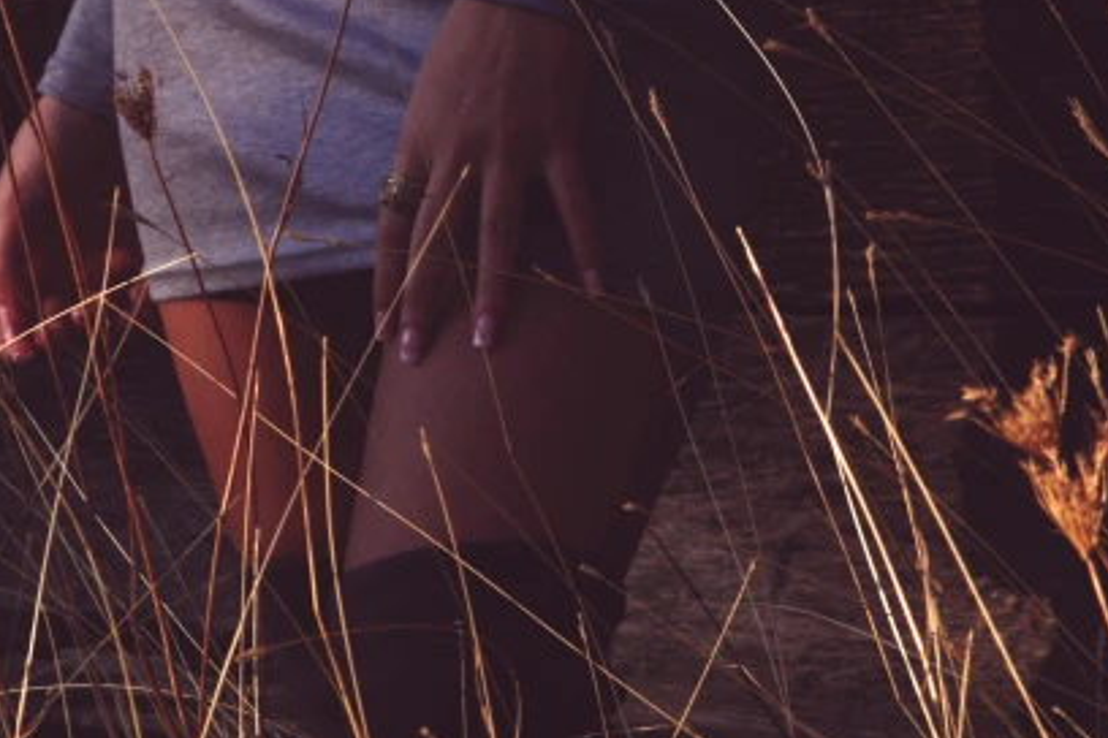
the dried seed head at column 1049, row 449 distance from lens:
104.6 centimetres
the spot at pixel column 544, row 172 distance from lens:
154.5 centimetres
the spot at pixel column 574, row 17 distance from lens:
153.6 centimetres
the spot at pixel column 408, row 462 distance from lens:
156.4 centimetres
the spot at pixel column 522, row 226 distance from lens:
156.1 centimetres
